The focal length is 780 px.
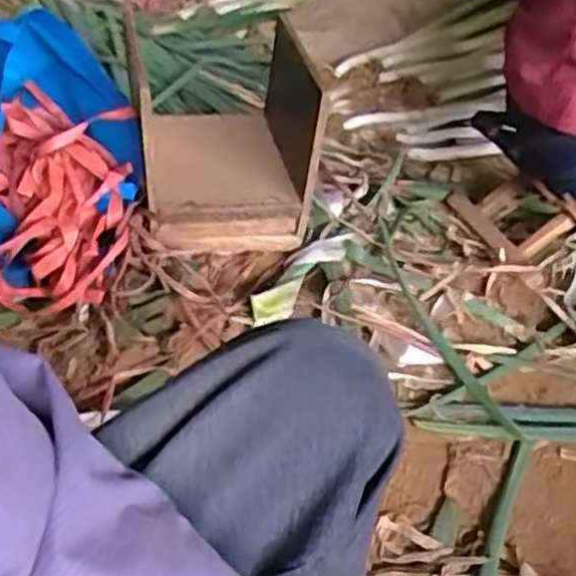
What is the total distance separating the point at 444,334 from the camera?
1083mm

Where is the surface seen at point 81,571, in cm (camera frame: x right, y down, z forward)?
(-7.6, 10.5, 28.3)

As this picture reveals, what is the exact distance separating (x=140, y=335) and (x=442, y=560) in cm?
47.6

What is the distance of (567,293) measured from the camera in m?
1.237

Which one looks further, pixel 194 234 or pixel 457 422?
pixel 194 234

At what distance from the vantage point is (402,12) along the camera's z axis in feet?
5.491

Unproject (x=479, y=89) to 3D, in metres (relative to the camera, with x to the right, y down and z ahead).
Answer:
(0.386, -0.399, 1.612)

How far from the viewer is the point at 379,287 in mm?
1152

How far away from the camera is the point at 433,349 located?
3.485ft

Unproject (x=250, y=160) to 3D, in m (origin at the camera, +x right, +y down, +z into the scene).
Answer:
(-0.060, -0.202, 1.252)

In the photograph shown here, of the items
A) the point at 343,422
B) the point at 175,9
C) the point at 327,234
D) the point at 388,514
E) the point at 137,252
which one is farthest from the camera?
the point at 175,9

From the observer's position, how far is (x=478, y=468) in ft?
3.048

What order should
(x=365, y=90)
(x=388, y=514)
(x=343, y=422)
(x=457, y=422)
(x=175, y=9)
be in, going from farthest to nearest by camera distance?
(x=175, y=9) > (x=365, y=90) > (x=457, y=422) > (x=388, y=514) > (x=343, y=422)

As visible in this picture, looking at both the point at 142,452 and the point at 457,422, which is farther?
the point at 457,422

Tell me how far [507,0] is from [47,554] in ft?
5.576

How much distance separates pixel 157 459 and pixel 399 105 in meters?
1.302

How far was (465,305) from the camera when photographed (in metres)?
1.150

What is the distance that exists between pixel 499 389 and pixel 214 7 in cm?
122.6

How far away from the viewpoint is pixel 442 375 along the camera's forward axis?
1.043 m

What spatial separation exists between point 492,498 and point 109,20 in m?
1.118

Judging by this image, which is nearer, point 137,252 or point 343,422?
point 343,422

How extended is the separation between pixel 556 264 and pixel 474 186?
0.828ft

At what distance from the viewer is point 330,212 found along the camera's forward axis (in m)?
1.259
